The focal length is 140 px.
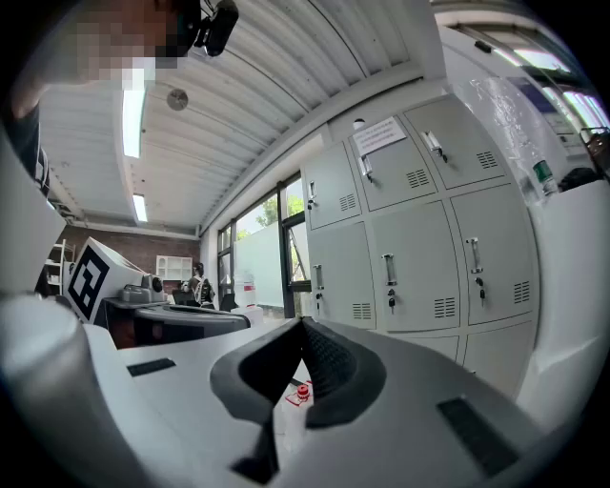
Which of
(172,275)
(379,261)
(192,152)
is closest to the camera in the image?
(379,261)

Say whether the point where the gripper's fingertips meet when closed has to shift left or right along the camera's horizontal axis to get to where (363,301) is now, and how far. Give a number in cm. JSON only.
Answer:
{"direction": "right", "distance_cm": 23.2}

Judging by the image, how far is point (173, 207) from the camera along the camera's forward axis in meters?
2.576

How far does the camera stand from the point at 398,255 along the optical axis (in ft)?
1.451

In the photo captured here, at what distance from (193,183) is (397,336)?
320.9cm

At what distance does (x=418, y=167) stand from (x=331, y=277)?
0.554 m

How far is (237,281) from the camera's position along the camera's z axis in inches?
60.53

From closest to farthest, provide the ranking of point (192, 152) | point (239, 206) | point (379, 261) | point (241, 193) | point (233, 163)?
point (379, 261)
point (192, 152)
point (233, 163)
point (241, 193)
point (239, 206)

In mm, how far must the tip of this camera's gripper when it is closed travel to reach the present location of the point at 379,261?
470

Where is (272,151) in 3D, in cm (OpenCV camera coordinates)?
(-41.3, -124.3, 165.0)

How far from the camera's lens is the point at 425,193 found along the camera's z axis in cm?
39.4

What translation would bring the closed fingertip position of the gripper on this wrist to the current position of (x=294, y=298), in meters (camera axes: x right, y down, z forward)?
(-0.108, 0.617, 1.676)

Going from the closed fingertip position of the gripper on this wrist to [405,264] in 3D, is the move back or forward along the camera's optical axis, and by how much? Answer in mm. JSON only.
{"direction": "forward", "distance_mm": 318}

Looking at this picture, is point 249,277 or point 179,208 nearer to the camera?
point 249,277

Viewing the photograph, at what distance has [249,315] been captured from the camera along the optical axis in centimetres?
143.7

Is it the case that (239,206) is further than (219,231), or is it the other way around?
(219,231)

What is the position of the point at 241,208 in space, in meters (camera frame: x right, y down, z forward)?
(-1.260, -0.776, 2.728)

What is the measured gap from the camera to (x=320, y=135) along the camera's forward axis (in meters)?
1.302

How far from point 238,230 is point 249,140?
75.42 inches

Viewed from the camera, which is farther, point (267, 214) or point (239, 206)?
point (239, 206)

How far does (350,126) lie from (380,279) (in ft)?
4.690

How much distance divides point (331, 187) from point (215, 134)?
5.846 feet

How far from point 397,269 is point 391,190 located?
0.963 ft

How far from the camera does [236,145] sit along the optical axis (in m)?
1.594

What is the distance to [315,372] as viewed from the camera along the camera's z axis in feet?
0.273

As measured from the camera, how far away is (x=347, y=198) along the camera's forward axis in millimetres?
594

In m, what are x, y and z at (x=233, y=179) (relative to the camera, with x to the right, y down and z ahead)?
(-1.260, -1.191, 2.277)
